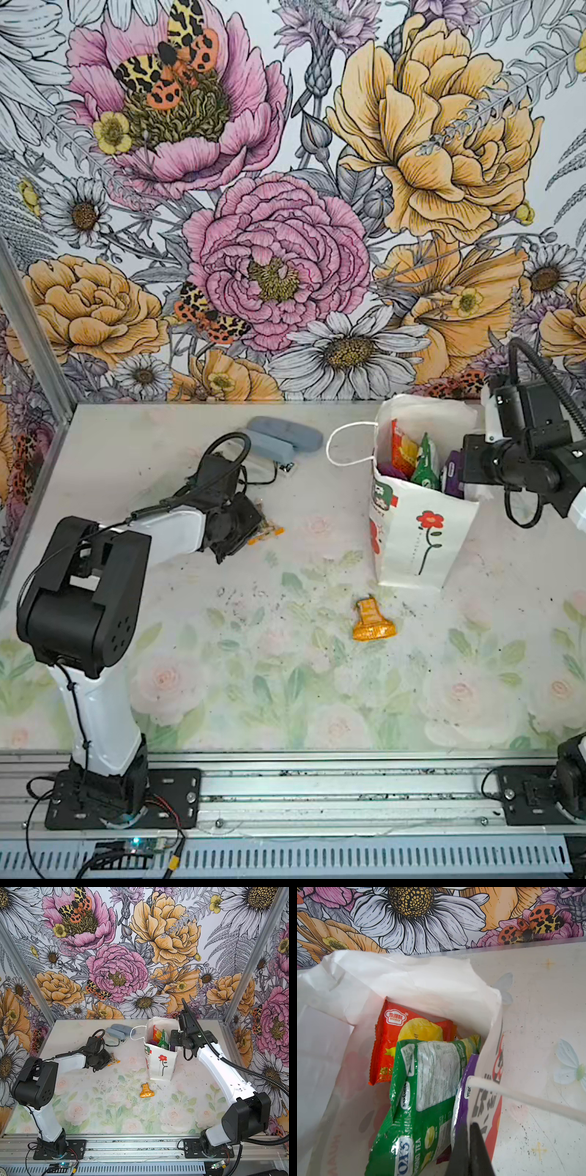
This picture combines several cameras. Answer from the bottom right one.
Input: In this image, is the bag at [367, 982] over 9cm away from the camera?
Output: Yes.
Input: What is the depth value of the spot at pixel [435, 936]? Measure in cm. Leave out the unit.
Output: 44.7
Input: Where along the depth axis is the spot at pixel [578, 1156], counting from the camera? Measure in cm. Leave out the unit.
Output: 22.8
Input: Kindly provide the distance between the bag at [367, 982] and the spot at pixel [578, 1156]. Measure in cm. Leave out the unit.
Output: 38.7
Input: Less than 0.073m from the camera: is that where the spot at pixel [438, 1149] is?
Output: No.
